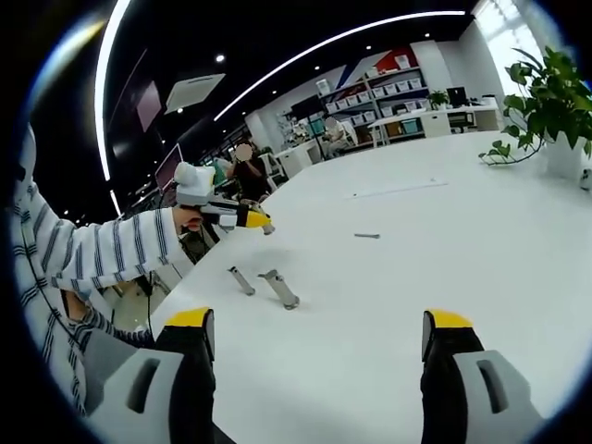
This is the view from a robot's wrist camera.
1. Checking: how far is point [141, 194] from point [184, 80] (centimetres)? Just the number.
378.4
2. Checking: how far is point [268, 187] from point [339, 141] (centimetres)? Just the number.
221.4
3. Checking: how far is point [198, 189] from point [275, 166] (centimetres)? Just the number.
361.6
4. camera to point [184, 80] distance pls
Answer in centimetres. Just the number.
175.6
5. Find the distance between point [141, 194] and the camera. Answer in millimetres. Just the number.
3900
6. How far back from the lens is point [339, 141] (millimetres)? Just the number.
3844
